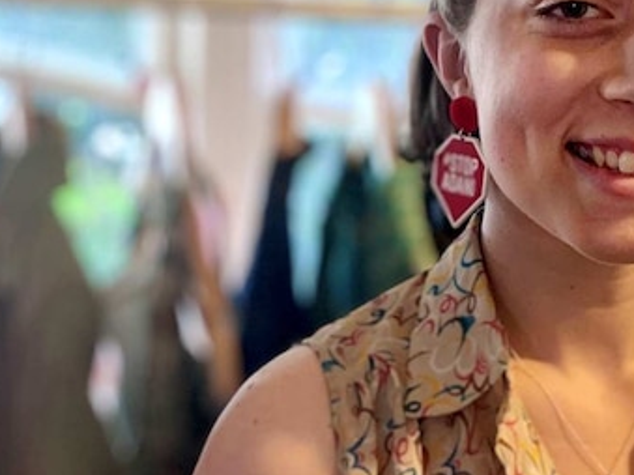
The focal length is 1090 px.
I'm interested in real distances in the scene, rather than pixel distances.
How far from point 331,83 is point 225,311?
0.39 m

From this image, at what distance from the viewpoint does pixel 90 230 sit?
161 cm

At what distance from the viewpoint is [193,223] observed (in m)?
1.04

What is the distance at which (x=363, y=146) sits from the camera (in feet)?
3.45

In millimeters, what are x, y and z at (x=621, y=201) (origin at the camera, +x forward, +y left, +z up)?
(389, -110, 13)

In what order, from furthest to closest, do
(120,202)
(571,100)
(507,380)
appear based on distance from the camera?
(120,202) → (507,380) → (571,100)

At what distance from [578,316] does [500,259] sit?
0.13ft

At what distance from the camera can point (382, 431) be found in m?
0.47

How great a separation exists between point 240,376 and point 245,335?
0.17ft

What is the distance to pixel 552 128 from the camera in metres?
0.39

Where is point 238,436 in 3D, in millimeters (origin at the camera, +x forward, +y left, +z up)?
(457, 33, -84)

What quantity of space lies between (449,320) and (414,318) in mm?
24

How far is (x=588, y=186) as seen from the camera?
0.39 meters

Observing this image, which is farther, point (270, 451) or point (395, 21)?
point (395, 21)

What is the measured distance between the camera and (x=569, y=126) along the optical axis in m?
0.39

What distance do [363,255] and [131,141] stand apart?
0.54 meters

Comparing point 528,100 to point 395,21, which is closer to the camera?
point 528,100

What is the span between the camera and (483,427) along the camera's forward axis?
1.55 feet

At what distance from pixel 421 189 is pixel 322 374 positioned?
175mm

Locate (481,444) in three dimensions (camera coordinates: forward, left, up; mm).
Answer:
(471, -72, -90)

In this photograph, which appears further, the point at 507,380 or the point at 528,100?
the point at 507,380

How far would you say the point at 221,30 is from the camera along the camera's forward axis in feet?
5.96

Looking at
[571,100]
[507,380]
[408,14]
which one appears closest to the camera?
[571,100]
